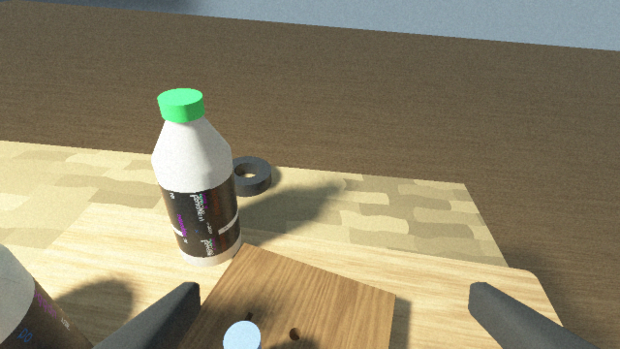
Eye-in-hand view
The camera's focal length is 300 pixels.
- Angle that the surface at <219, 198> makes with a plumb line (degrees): 0
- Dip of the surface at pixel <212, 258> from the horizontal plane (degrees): 90
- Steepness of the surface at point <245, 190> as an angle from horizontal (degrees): 89
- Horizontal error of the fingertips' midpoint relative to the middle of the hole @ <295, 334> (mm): 45
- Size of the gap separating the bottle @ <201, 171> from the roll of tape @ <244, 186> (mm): 44
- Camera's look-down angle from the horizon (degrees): 38
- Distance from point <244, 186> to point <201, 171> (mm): 139
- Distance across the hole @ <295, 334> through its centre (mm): 9
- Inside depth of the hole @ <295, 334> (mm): 12
